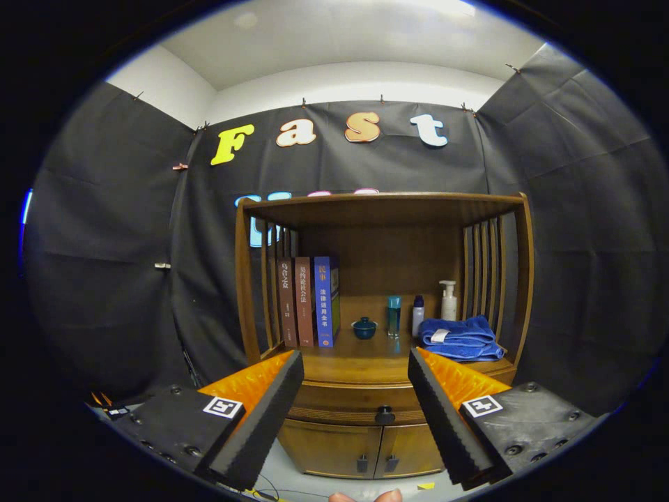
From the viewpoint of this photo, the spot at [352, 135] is 42.7 inches away.
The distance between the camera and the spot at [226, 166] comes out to 46.0 inches.
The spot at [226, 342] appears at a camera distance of 41.9 inches.
